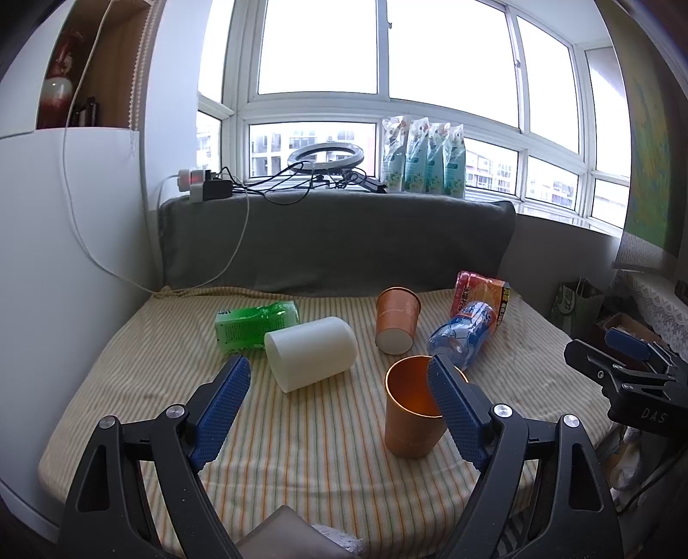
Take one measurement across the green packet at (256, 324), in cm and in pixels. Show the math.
Physical size ≈ 5.9 cm
Edges: (254, 307), (261, 349)
Size in the image = sqrt((261 - 254)^2 + (349 - 307)^2) = 43 px
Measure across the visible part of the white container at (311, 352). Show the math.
Physical size ≈ 6.8 cm
Edges: (305, 323), (320, 380)
Size in the image = sqrt((320 - 305)^2 + (380 - 323)^2) = 59 px
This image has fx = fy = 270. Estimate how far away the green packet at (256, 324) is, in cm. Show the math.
Depth = focal length * physical size / size in the image = 270 * 5.9 / 43 = 37.0 cm
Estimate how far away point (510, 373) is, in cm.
30.2
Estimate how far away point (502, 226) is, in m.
0.538
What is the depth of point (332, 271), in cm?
55.5
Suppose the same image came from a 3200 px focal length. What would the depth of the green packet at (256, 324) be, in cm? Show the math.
Depth = focal length * physical size / size in the image = 3200 * 5.9 / 43 = 439.1 cm
